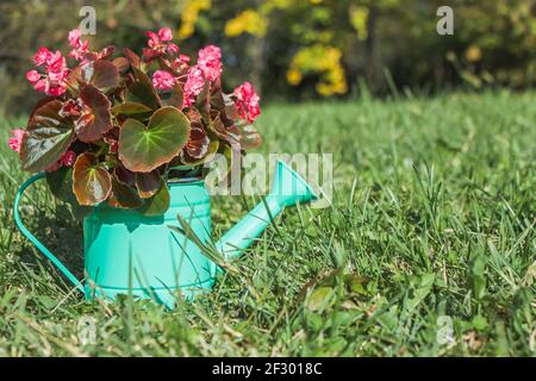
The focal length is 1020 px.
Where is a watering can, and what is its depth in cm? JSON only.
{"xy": [164, 247], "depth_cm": 96.4}
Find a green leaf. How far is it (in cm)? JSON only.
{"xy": [45, 137], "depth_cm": 93.2}
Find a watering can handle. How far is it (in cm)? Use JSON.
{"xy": [33, 237], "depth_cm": 98.6}
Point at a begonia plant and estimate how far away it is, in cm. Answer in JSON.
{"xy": [130, 120], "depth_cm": 92.0}
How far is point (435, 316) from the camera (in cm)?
89.4
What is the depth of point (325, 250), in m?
0.994
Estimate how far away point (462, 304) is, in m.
0.929
